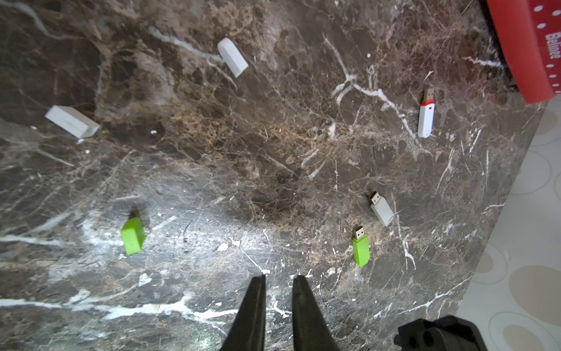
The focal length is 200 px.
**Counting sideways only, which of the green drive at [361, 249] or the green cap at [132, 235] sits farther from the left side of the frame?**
The green drive.

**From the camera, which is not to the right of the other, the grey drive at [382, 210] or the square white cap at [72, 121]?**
The square white cap.

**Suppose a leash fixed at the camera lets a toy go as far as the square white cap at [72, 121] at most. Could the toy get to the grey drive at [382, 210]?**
No.

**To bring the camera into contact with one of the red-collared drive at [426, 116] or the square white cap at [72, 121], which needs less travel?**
The square white cap.

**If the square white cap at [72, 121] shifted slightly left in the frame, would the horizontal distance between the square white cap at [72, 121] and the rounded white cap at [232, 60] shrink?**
No.

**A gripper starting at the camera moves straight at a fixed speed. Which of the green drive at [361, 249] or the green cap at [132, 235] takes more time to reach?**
The green drive.

